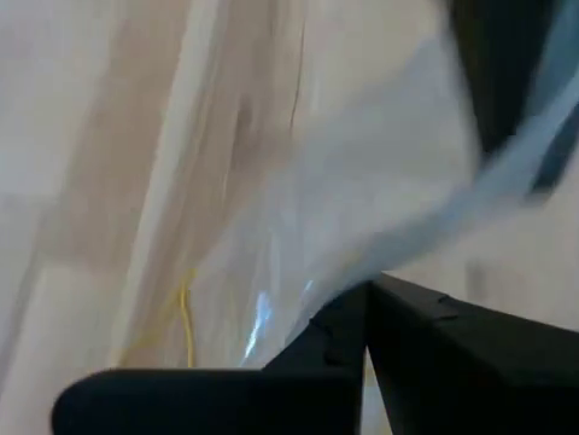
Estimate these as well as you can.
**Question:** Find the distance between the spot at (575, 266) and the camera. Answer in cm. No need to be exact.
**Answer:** 20 cm.

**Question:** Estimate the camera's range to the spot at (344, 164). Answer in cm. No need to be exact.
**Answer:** 22 cm.

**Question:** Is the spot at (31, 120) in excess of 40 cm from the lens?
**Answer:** No.

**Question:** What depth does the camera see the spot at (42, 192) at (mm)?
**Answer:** 222 mm.

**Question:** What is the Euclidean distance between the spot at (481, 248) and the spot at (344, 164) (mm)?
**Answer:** 88 mm.

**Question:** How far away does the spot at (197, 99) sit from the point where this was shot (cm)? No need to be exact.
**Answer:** 24 cm.

